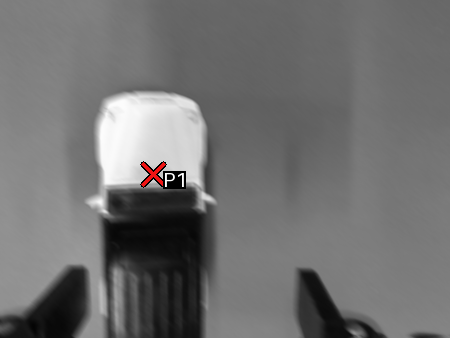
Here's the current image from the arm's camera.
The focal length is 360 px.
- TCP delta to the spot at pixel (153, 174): left 20mm, up 46mm, forward 8mm
